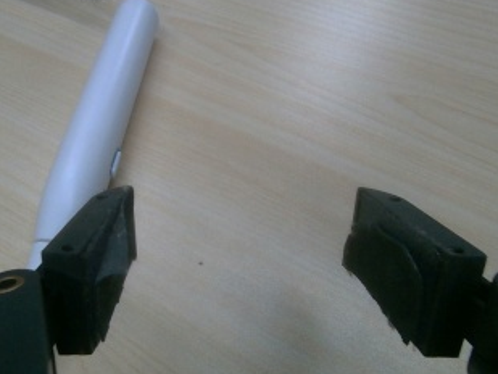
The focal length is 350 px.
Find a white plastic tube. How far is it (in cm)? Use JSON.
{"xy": [89, 157], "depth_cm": 14.6}
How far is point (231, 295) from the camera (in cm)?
13.5
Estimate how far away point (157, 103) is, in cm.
18.9
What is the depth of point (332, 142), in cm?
17.4
